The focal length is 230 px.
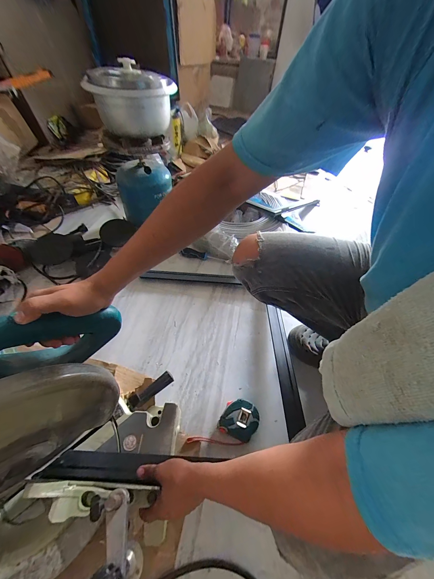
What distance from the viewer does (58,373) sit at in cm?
27.8

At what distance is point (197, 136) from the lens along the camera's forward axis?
4.924ft

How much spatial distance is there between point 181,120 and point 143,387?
4.777 ft

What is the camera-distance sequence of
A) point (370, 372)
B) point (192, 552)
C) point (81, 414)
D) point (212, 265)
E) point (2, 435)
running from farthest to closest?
point (212, 265), point (192, 552), point (81, 414), point (2, 435), point (370, 372)

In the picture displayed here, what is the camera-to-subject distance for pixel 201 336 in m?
0.679

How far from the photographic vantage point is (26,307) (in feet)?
0.878

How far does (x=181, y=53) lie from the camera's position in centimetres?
117.6

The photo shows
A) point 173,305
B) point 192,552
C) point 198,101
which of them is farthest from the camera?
point 198,101

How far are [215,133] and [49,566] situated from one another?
188.6cm

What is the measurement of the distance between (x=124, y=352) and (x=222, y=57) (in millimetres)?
2693

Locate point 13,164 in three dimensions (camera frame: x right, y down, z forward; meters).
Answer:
(-0.925, -0.569, 1.037)

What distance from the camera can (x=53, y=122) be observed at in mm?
1145

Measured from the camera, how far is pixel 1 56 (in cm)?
93.9

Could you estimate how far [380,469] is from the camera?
0.522ft

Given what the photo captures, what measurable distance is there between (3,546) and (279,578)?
0.442 metres

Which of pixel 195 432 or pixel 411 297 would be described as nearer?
pixel 411 297

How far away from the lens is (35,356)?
341mm

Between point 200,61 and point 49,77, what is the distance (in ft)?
3.087

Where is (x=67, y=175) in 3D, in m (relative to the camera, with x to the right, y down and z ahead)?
(-0.689, -0.525, 1.052)

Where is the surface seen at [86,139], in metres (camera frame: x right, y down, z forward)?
(-0.645, -0.738, 1.125)

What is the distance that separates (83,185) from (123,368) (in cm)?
85.9

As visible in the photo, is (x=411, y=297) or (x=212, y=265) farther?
(x=212, y=265)

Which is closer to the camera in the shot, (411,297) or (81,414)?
(411,297)
